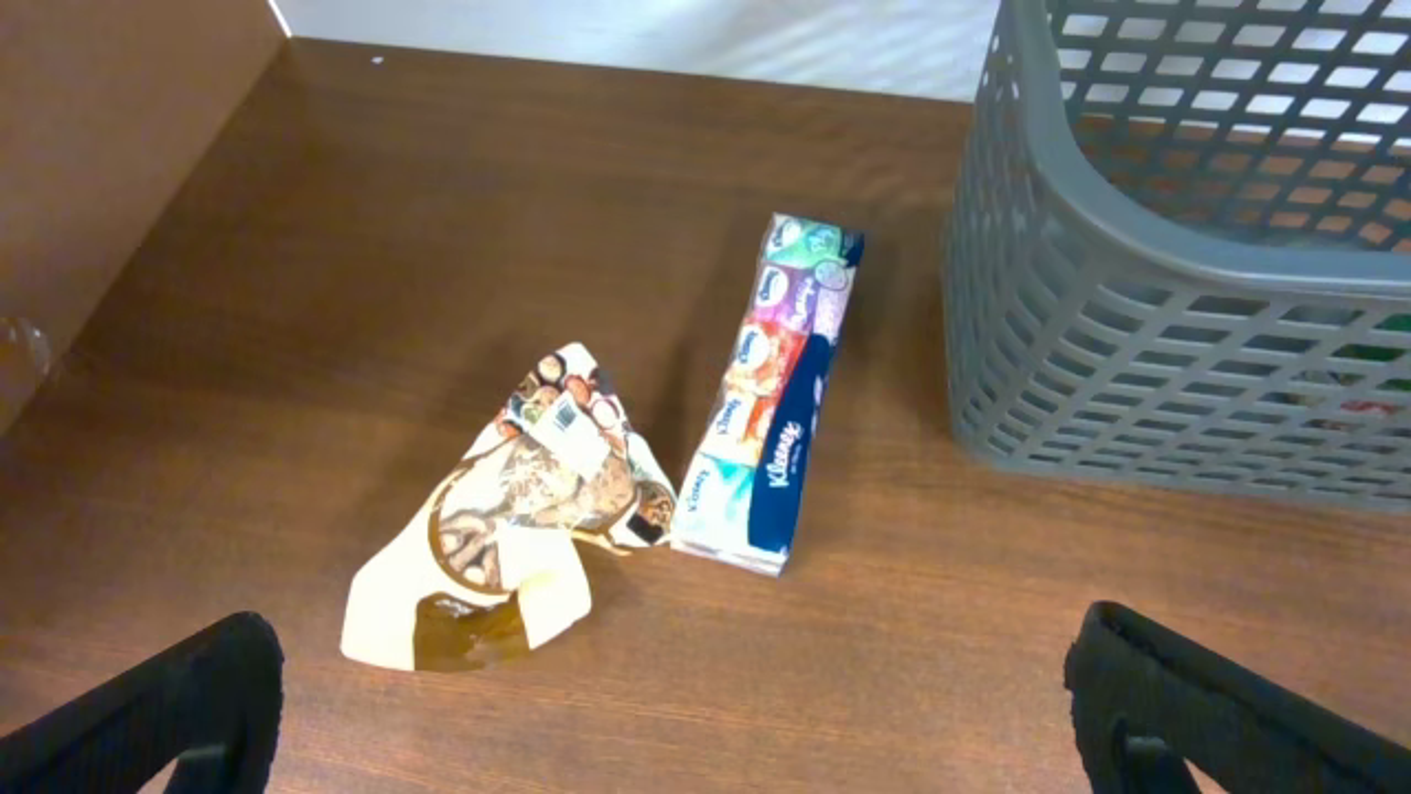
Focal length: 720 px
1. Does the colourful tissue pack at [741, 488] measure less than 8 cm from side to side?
yes
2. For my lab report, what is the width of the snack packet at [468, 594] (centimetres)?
Approximately 11.7 cm.
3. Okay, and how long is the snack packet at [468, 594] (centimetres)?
close to 19.1 cm
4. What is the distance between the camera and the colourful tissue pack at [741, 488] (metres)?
It's about 0.440 m away.
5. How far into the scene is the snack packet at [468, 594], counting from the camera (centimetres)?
It's roughly 42.3 cm from the lens.
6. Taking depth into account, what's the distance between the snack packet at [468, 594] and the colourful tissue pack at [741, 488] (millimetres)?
Approximately 174 mm.
